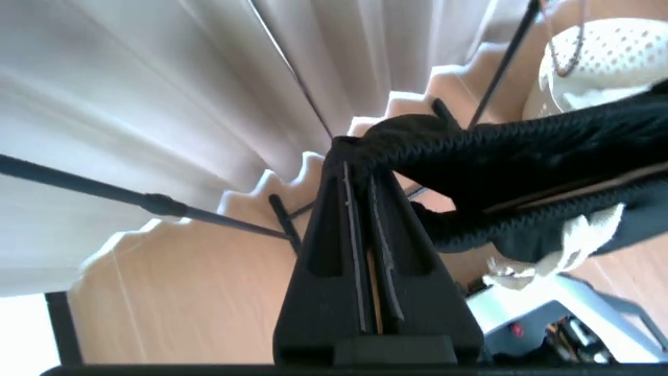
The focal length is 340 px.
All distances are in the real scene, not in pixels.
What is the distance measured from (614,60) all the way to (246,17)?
1.165 meters

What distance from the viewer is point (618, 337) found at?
0.861 m

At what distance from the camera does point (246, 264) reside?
1.425m

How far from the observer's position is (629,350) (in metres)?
0.847

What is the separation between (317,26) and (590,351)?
43.87 inches

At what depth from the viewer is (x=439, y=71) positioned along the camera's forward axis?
1.372 metres

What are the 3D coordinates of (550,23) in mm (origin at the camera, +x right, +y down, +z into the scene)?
(834, -629, 1282)

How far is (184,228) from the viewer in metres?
1.531

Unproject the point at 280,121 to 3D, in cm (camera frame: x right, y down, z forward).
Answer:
(-16.1, -20.6, 105.3)

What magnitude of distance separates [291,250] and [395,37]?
34.42 inches

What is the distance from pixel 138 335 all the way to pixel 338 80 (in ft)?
4.461

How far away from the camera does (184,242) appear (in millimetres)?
1518

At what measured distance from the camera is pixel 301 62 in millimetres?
860

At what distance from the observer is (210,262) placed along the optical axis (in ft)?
4.805

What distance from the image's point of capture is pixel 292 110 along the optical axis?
1025mm

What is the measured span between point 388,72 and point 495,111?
0.489 m

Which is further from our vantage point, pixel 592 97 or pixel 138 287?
pixel 138 287

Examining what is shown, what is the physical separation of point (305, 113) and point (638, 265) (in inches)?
47.53

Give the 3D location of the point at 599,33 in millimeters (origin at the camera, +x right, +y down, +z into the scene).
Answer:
(817, -471, 1027)
